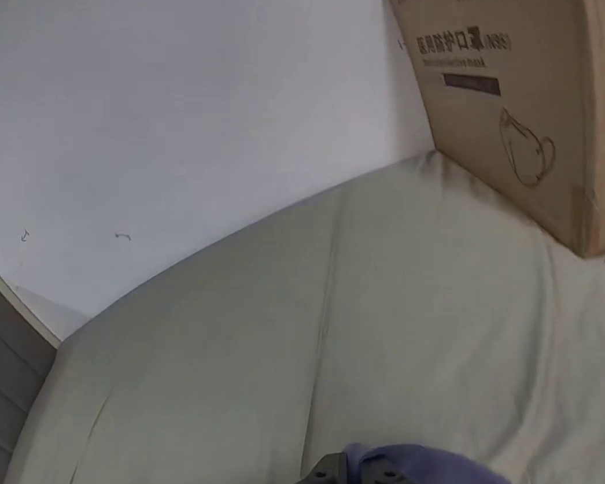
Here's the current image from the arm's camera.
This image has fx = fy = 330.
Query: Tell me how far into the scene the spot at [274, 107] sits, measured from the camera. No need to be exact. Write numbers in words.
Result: Eighty-two centimetres.
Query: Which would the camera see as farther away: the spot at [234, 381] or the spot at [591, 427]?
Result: The spot at [234, 381].
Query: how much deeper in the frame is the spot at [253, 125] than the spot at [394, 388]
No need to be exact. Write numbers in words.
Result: Fifty-three centimetres.
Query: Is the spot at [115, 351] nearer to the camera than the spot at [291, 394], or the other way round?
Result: The spot at [291, 394].
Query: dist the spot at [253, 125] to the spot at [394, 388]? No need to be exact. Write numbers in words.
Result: Seventy-three centimetres.
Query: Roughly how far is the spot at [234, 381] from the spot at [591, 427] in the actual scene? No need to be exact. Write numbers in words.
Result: Forty-four centimetres.
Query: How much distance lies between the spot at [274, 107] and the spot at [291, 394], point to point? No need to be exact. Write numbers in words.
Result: Seventy centimetres.
